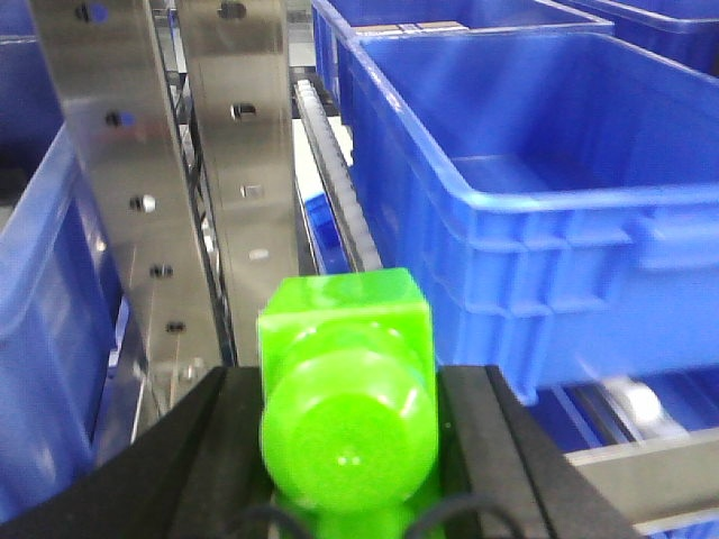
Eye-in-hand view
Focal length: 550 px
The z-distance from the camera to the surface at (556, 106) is 71.8 cm.
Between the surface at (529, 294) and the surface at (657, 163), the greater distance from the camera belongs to the surface at (657, 163).
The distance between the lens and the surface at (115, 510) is 6.9 cm.
